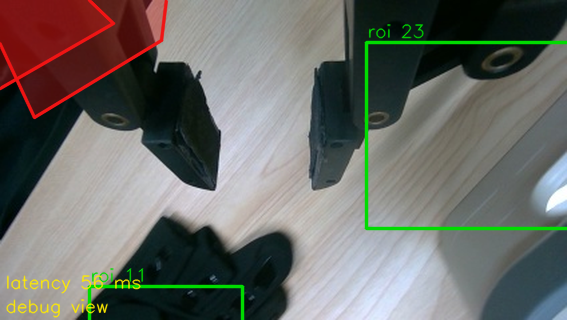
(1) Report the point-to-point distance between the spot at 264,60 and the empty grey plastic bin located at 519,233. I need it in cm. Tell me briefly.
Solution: I'd say 14.1 centimeters.
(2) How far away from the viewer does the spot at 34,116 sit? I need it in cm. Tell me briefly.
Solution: 23.9 centimeters.
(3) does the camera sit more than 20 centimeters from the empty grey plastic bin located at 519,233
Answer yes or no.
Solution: No
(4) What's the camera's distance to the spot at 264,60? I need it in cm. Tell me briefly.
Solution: I'd say 16.7 centimeters.
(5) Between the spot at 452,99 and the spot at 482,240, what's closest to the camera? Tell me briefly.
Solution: That's the spot at 482,240.
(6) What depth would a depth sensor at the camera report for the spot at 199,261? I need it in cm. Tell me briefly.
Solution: The camera is 17.8 centimeters from the spot at 199,261.
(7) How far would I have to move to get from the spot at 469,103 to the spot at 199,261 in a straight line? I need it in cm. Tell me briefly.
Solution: roughly 17.5 centimeters
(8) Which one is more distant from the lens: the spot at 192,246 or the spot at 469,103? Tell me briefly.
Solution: I'd go with the spot at 192,246.
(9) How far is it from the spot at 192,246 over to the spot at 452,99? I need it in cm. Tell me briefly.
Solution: About 16.8 centimeters apart.
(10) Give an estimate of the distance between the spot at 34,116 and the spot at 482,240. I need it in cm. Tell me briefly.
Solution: Roughly 31.8 centimeters in a straight line.
